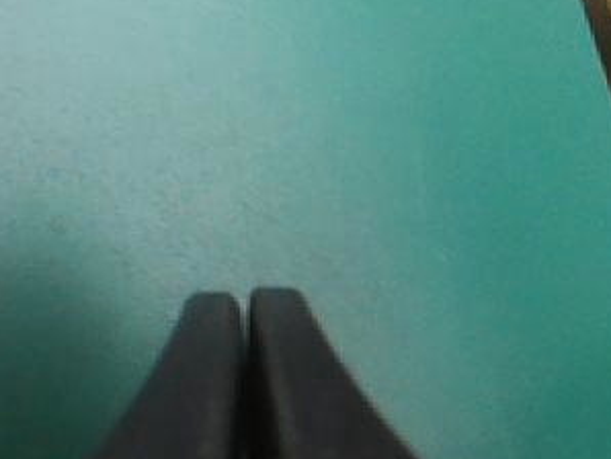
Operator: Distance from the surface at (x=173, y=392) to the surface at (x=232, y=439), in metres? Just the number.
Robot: 0.007
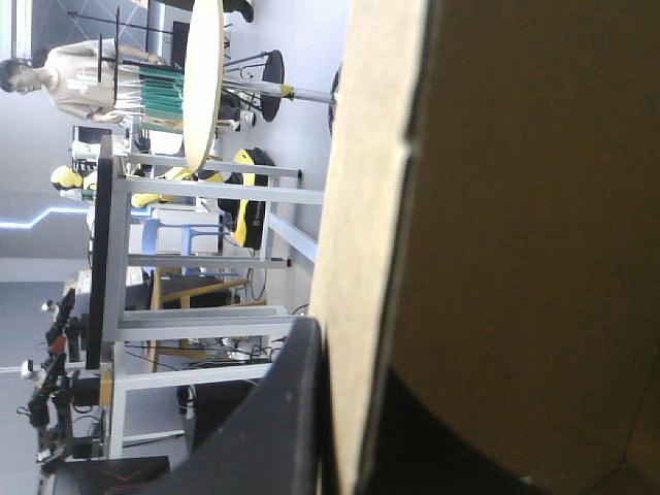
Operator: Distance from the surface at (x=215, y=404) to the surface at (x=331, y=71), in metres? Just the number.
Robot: 1.836
